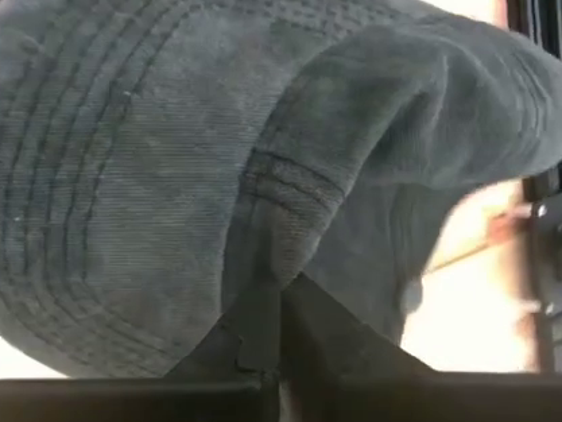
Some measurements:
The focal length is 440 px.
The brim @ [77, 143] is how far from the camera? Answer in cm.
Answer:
9.7
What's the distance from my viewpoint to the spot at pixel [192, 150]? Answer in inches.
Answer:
4.0
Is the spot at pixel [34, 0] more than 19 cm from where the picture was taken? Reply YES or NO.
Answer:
NO
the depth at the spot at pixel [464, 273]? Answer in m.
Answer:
0.456
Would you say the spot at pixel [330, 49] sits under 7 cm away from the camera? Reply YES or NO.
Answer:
NO
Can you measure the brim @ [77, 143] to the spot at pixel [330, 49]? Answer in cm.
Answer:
6.5
